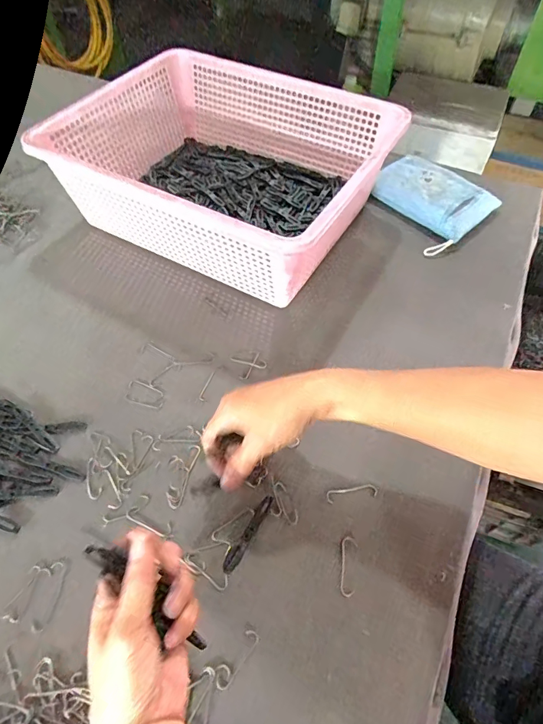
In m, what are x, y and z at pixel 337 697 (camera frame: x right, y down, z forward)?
(0.047, 0.241, 0.312)

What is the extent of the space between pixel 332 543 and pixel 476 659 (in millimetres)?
184

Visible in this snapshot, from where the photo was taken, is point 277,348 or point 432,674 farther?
point 277,348

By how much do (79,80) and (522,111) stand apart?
1.60 m

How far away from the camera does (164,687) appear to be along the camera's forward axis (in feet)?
0.88

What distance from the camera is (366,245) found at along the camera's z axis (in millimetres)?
589

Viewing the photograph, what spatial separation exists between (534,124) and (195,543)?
1819 mm

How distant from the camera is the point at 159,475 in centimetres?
40.4

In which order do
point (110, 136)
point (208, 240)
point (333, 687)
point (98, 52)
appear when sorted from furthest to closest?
point (98, 52) → point (110, 136) → point (208, 240) → point (333, 687)

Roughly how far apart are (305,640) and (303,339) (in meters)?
0.29

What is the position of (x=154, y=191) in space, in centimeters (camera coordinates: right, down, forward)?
(-12.0, -17.4, 44.5)

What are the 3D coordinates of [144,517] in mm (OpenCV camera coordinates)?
(-111, 136, 382)

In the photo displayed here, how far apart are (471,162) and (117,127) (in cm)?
130.8

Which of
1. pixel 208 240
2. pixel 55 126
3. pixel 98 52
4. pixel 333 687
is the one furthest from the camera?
pixel 98 52

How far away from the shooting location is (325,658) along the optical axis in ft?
1.06

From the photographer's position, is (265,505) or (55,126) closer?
(265,505)

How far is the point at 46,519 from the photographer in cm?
38.1

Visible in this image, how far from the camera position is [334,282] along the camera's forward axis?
1.800 feet

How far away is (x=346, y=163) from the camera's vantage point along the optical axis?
624 millimetres

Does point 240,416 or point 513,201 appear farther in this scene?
point 513,201

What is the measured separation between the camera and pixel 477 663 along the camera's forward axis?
397mm

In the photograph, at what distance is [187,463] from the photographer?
0.41m

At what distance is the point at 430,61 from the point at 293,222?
4.753 ft
